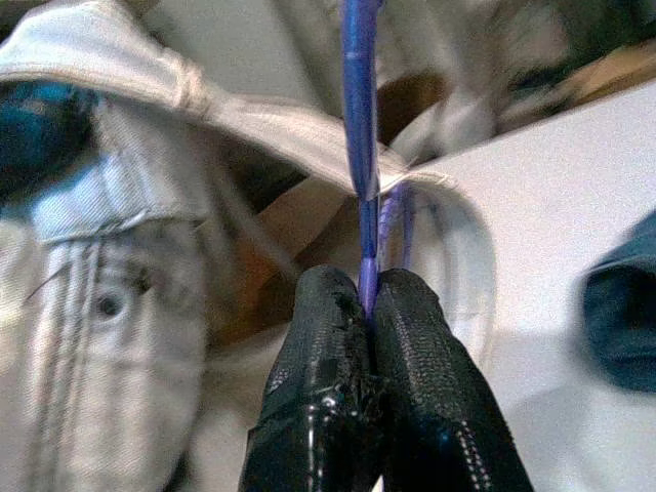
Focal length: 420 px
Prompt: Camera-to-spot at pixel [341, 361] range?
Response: 0.061 metres

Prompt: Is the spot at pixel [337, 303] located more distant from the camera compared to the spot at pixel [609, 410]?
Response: no

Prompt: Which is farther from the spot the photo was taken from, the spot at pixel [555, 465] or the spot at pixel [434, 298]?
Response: the spot at pixel [555, 465]

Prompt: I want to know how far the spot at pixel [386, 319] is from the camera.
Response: 0.073 metres

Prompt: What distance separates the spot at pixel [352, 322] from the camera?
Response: 0.070 metres

